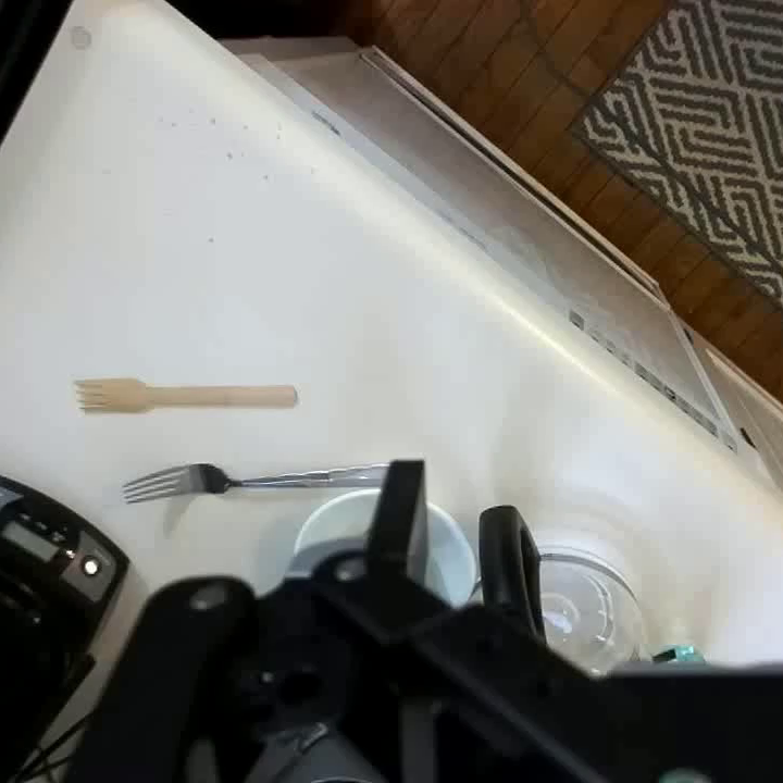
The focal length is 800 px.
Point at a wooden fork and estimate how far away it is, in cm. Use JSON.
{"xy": [110, 395], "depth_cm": 58.0}
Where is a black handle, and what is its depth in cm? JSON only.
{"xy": [507, 539], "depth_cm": 52.9}
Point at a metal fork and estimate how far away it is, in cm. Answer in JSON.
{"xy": [187, 480], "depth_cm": 60.6}
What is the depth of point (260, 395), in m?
0.577
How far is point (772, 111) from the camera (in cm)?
131.6
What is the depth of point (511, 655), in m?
0.090
